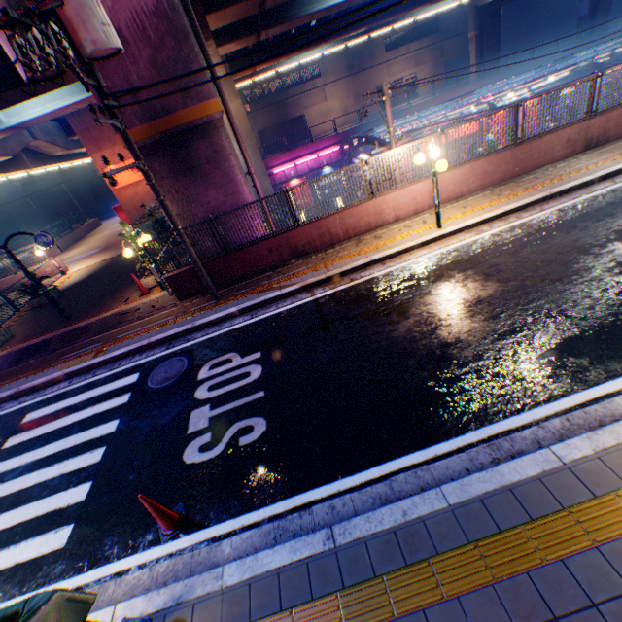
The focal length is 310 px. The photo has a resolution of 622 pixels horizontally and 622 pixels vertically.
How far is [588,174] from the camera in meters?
9.22

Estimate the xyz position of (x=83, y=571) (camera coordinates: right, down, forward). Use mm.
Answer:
(-3226, 3694, 4402)

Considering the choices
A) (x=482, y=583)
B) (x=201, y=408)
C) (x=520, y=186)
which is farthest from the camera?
(x=520, y=186)

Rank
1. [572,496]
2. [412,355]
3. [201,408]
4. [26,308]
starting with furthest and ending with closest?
1. [26,308]
2. [201,408]
3. [412,355]
4. [572,496]

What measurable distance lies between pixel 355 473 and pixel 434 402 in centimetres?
165

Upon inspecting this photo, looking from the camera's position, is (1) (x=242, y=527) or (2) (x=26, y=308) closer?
(1) (x=242, y=527)

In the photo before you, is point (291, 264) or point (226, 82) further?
point (226, 82)

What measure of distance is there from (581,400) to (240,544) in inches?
195

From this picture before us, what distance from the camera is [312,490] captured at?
14.3ft

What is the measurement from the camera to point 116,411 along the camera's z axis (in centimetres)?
720

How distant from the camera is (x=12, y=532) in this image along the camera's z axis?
5336mm

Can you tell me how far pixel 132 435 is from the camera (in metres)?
6.37

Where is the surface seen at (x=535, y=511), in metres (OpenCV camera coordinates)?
(2.35, 2.10, 3.26)

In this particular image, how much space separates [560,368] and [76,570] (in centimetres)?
767

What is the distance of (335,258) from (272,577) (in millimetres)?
7987

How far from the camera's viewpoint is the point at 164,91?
29.7 ft

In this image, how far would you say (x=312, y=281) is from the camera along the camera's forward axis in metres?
9.04

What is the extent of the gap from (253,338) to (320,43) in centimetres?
2876

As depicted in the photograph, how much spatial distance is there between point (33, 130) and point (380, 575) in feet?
103

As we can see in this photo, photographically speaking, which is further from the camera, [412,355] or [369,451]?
[412,355]

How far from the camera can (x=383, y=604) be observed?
119 inches

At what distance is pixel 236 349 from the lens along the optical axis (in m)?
7.77

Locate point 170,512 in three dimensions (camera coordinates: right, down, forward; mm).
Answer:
(-2011, 2888, 4453)
